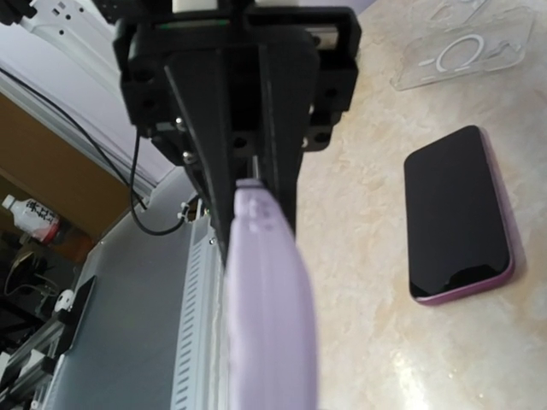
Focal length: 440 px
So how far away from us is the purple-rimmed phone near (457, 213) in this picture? 0.288 metres.
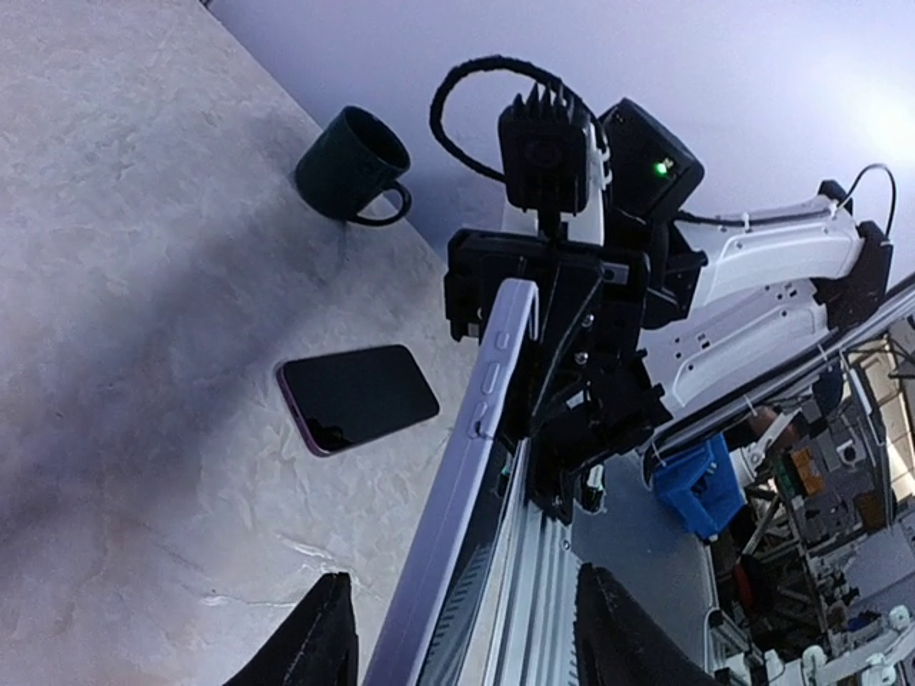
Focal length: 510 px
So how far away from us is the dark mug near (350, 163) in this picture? 0.439 metres.
